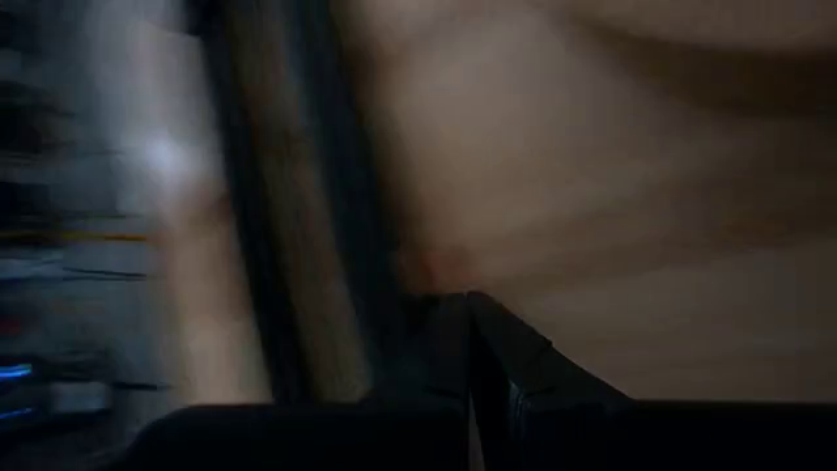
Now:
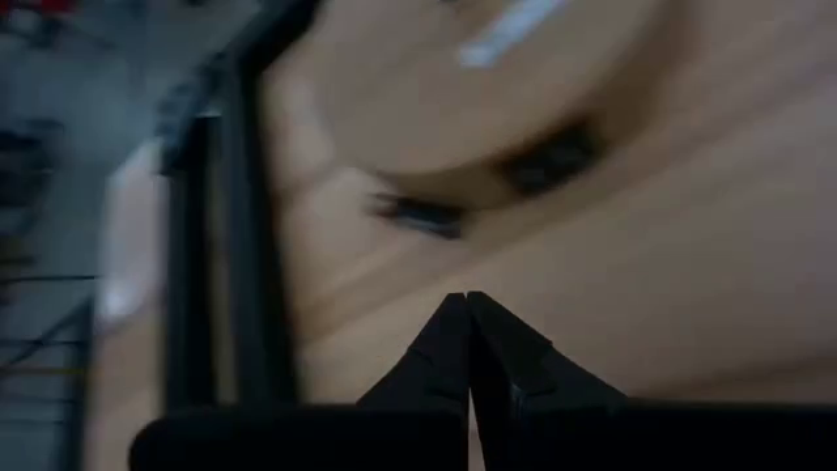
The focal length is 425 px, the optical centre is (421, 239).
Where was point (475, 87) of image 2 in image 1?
out of view
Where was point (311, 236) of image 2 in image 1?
[423, 125]
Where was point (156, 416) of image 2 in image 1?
[229, 345]
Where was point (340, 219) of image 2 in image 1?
[479, 97]
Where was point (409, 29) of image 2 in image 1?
out of view
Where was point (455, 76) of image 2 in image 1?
out of view
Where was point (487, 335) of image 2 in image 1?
on the gripper
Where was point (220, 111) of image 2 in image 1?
out of view
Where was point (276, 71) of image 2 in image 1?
out of view
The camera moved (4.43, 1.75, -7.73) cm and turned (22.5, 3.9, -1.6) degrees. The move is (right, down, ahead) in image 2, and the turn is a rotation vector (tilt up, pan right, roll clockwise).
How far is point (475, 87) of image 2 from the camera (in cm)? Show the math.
Same point in image 1: out of view, so can't triangulate
Depth ≈ 12.6 cm
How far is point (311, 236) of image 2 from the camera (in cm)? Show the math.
Same point in image 1: (423, 125)
Lens distortion: small
With the camera's turn undone = (423, 125) rotated by (-22.5, -3.9, 1.6) degrees = (395, 295)
Disparity in x = 395 − 311 = 84 px
Pixels from centre = 395 − 421 = -26 px
Depth = (focal length × move right − pixels from centre × move ahead) / disparity = (425 × 4.43 − (-26) × (-7.73)) / 84 = (1882.75 − 200.98) / 84 = 1681.77 / 84 = 20.0 cm
